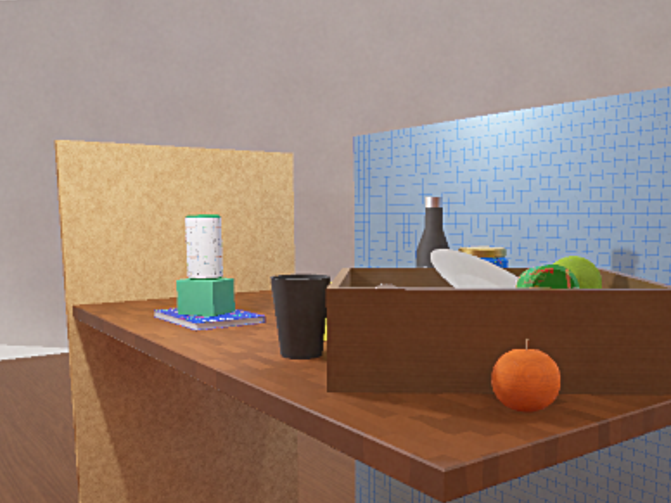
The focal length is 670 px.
1. What's the depth to the cup near column 300, row 313? A rough figure will do. Spell it out.
ninety-three centimetres
2. Is the can near column 204, row 246 nearer than 200 centimetres to the camera or not?
yes
3. Distance of the spot at pixel column 220, row 299 from the lens? A rough figure will do. Spell it out.
one hundred twenty-eight centimetres
4. I'd like the distance from the camera to the book near column 210, row 320. A rough figure will do. Spell it out.
one hundred twenty-one centimetres
5. The spot at pixel column 547, row 381 and the spot at pixel column 389, row 275: which is further from the camera?
the spot at pixel column 389, row 275
6. Is the camera closer to the spot at pixel column 464, row 365 than to the spot at pixel column 104, row 227?
yes
